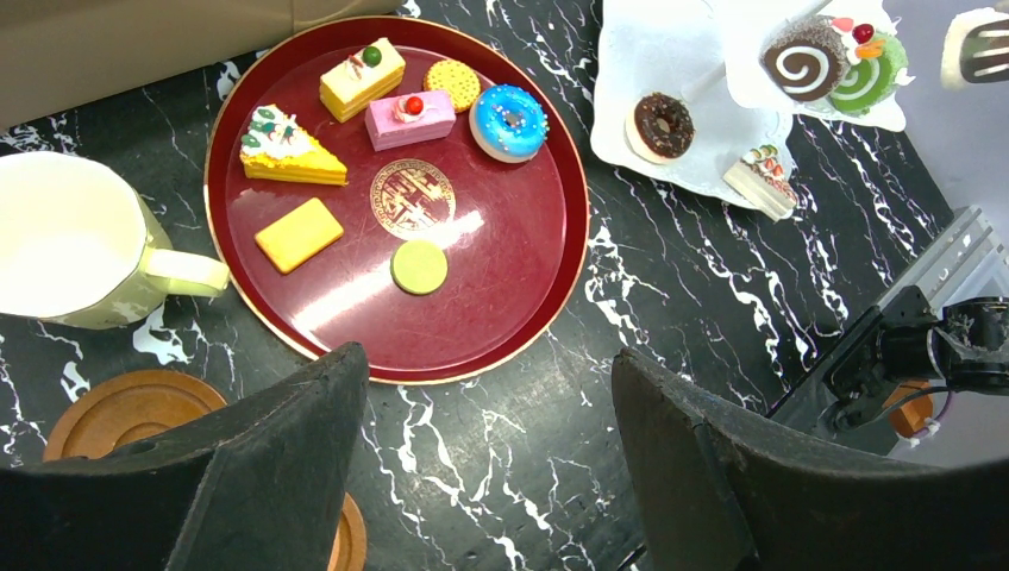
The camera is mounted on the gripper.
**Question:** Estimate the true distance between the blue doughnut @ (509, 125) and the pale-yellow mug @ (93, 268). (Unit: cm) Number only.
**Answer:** 30.6

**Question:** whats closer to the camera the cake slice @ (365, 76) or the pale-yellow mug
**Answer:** pale-yellow mug

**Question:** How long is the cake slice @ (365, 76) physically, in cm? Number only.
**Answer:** 7.0

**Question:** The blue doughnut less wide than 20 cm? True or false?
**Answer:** true

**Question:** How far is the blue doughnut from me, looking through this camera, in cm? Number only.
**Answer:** 43.3

